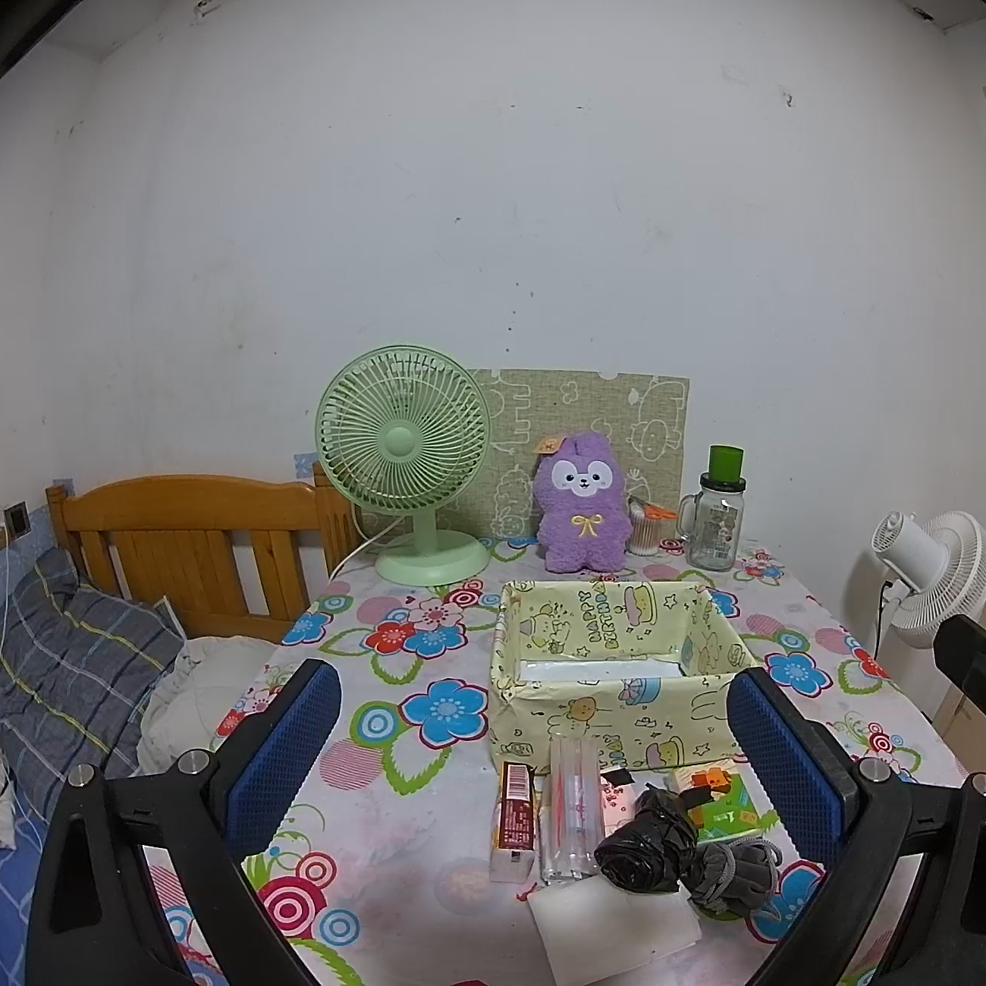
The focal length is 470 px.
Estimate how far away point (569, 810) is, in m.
0.257
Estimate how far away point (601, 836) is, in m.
0.242
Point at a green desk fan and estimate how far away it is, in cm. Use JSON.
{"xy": [402, 422], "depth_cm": 51.4}
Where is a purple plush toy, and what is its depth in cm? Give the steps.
Pixel: (579, 484)
Edge pixels: (541, 507), (624, 499)
Size in pixels = √((624 - 541)² + (507 - 499)²) = 83 px
True size ≈ 12.5 cm
Depth = focal length · true size / size in pixels = 470 · 12.5 / 83 = 70.8 cm
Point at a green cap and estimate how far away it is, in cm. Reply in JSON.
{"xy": [722, 460], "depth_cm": 63.7}
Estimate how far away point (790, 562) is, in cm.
83.7
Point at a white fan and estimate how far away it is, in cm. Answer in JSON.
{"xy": [933, 552], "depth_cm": 63.4}
